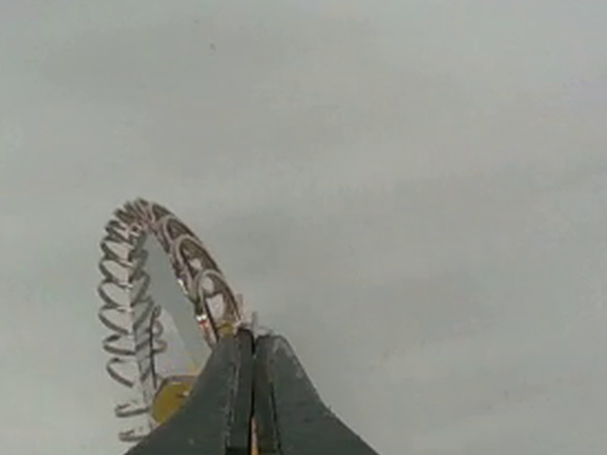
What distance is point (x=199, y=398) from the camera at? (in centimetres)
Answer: Approximately 11.0 cm.
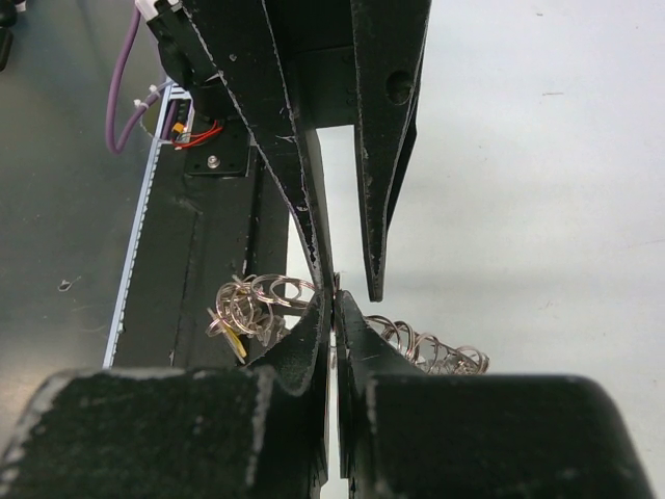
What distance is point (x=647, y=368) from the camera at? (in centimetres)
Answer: Approximately 36.3 cm.
